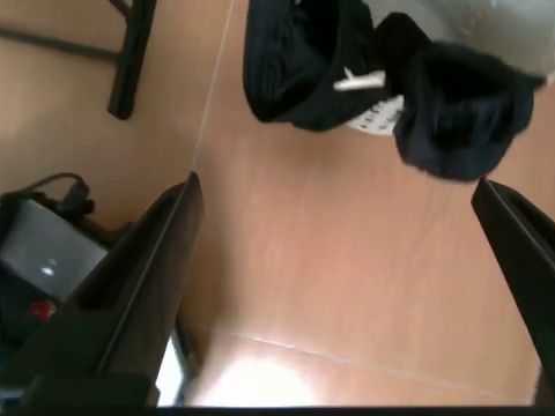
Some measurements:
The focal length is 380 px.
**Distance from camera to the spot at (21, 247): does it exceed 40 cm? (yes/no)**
Yes

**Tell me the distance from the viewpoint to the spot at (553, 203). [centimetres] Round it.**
77 cm

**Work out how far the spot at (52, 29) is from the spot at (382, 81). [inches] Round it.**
31 in

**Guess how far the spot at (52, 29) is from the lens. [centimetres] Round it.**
87 cm

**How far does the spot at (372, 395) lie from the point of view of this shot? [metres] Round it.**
0.79 m

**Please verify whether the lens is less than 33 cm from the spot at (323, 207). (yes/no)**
No

